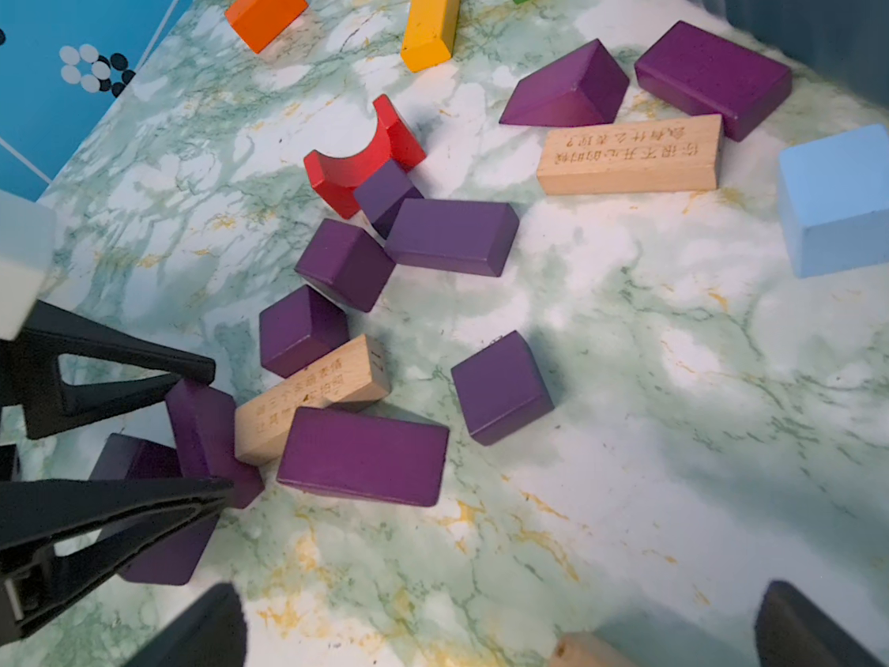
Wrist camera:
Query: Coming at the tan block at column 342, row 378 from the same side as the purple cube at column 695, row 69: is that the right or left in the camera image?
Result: right
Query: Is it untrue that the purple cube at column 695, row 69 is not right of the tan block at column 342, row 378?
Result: yes
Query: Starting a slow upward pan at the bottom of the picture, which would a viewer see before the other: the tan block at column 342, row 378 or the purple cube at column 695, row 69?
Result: the tan block
